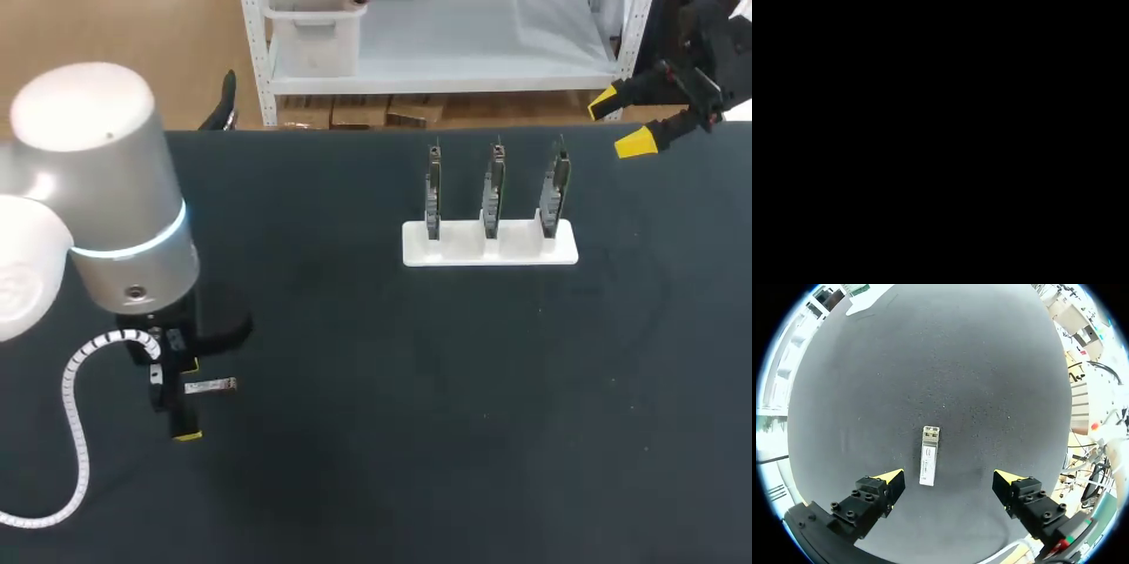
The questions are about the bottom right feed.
the module at [929, 464] - width: 0.6 inches
camera depth of the module at [929, 464]: 4.2 inches
